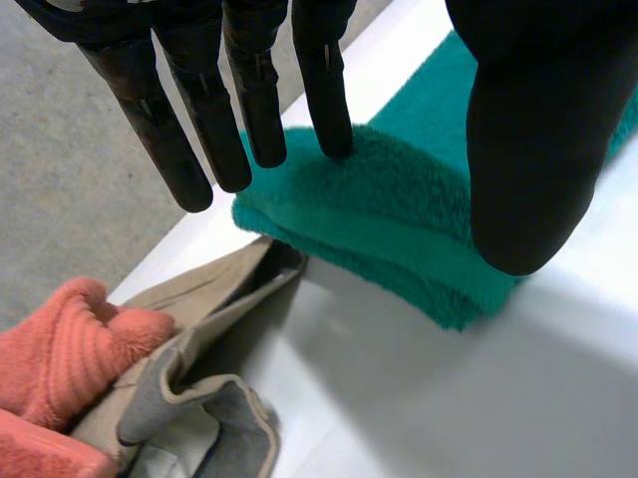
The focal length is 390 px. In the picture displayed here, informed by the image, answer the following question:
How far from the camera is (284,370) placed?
7.71 inches

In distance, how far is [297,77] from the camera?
66.9 cm

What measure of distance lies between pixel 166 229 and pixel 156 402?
0.520 meters

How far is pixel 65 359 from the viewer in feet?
0.625

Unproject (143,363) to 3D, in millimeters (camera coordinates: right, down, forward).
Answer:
(-87, 60, 192)

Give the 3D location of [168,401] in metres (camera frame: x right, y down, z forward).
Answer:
(-0.056, 0.059, 0.145)

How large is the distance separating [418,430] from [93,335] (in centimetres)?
16.0

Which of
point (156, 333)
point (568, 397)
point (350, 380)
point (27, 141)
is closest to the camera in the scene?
point (568, 397)

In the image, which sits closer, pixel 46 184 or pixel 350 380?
pixel 350 380

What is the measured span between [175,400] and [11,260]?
0.556m

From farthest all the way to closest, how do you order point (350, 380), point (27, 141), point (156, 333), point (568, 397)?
point (27, 141) > point (156, 333) > point (350, 380) > point (568, 397)

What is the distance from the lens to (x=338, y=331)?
19.5 cm

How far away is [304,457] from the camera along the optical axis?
0.158 m

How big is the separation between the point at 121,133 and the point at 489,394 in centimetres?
60.1

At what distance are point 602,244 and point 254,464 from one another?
0.554 feet

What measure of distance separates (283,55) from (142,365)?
59.7 centimetres

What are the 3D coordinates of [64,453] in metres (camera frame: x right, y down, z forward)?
(-0.113, 0.093, 0.171)

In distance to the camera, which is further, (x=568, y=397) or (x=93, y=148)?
(x=93, y=148)

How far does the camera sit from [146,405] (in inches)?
6.05

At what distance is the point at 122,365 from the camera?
7.70 inches

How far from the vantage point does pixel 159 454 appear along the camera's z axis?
18.7cm

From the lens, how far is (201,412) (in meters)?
0.198

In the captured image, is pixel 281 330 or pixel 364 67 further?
pixel 364 67
